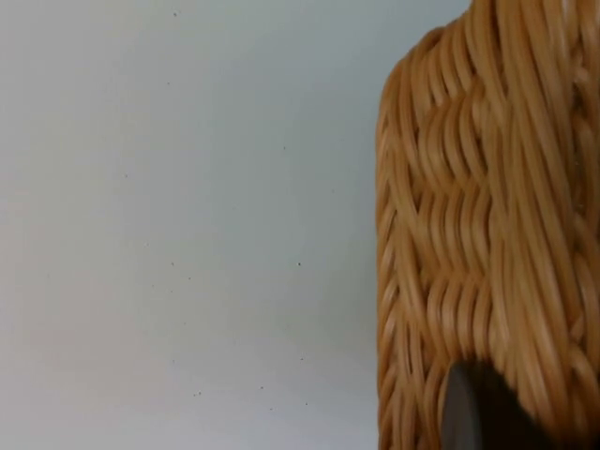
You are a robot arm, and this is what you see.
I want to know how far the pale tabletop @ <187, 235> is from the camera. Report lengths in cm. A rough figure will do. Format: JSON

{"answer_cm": 28}

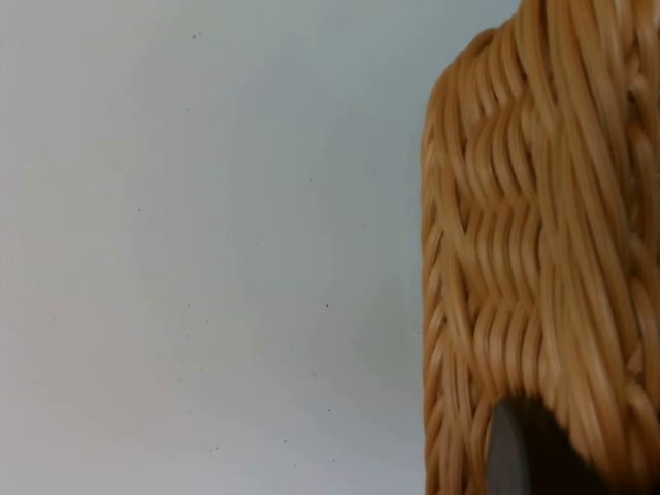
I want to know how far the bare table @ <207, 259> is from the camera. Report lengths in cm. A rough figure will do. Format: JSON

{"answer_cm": 28}

